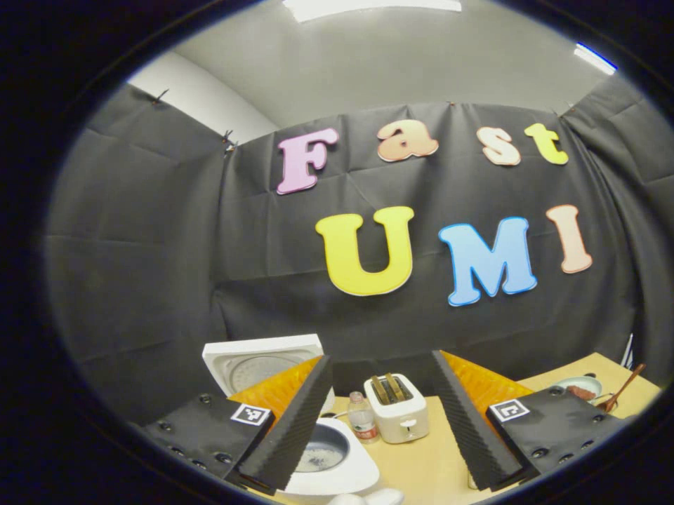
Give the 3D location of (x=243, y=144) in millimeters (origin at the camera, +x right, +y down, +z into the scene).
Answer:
(-586, -719, 1114)

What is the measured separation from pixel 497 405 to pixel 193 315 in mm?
986

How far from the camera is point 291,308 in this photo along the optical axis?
2.766ft

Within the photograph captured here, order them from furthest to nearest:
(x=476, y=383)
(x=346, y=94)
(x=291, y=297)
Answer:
(x=346, y=94) > (x=291, y=297) > (x=476, y=383)

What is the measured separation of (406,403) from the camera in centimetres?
41.2

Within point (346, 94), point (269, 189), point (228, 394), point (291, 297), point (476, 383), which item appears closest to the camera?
point (476, 383)

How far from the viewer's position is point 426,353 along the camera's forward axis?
0.692 meters

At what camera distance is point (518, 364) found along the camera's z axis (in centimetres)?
56.1

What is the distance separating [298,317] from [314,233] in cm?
37.6

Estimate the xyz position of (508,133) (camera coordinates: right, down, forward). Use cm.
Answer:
(75.6, -64.8, 66.6)

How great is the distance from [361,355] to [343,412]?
0.891ft

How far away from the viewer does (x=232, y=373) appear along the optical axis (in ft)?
1.175

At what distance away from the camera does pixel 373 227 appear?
2.647 feet

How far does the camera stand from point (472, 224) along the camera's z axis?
0.689 metres

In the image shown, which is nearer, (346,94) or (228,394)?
(228,394)

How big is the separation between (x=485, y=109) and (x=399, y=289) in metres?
1.104

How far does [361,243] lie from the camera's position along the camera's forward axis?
2.659ft

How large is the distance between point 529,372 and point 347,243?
98.6 centimetres

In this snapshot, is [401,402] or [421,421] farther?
[401,402]

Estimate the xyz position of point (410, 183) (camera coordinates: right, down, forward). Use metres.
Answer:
(0.273, -0.305, 0.789)

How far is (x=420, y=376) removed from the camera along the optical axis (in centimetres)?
68.8

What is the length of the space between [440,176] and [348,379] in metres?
0.980
